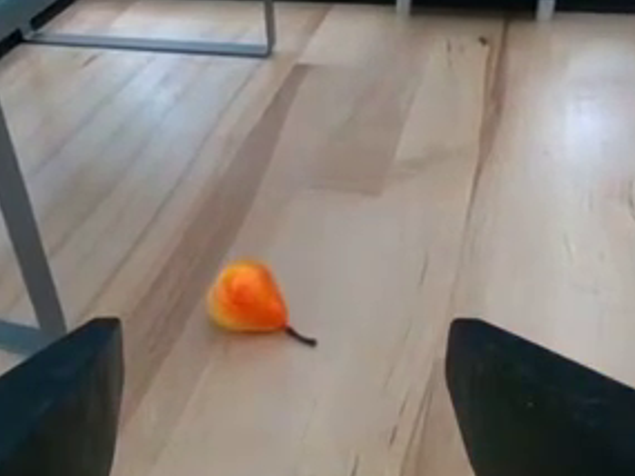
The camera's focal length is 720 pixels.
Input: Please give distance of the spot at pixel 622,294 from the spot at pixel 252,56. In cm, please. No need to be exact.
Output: 32
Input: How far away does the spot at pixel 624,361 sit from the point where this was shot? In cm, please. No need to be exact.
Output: 31
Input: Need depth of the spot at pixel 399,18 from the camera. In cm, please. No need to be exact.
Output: 59
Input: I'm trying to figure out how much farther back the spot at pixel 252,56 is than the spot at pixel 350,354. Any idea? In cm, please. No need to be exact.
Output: 23
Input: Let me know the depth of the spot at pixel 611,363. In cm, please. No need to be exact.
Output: 31
